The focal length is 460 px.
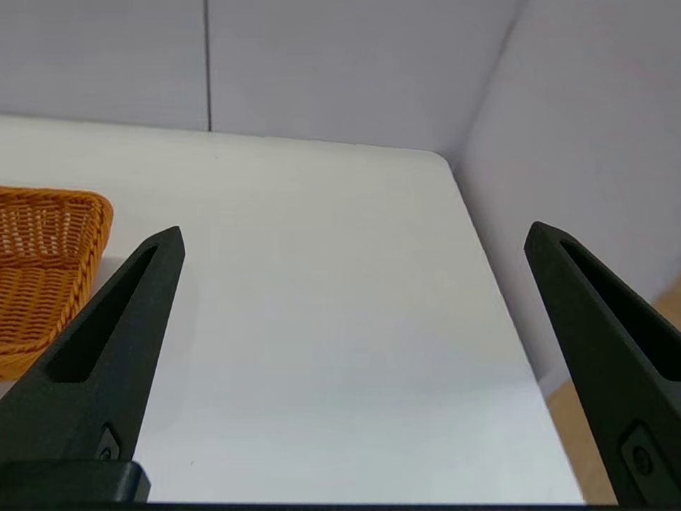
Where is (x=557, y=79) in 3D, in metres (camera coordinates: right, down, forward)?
(0.243, -0.199, 0.532)

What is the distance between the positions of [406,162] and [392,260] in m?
0.22

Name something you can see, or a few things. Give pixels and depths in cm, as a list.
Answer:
- basket [35,284]: 43.3 cm

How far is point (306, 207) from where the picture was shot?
1.966 ft

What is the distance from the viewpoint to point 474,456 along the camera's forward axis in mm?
403

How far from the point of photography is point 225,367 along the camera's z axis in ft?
1.37

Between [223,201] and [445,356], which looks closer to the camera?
[445,356]

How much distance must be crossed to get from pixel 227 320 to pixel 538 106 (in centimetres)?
43.8

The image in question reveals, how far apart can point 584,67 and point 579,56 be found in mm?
15

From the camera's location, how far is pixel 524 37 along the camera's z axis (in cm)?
60.0

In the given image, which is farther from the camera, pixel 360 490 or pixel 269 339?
pixel 269 339

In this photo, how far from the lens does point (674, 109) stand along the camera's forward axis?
384 mm

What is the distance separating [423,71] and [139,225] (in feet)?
1.43

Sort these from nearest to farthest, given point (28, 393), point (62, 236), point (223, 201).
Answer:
point (28, 393)
point (62, 236)
point (223, 201)

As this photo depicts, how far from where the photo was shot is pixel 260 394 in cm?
40.7

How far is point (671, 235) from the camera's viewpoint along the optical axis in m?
0.38

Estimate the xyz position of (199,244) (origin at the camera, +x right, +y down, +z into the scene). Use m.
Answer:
(-0.164, -0.013, 0.521)

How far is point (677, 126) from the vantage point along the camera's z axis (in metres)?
0.38
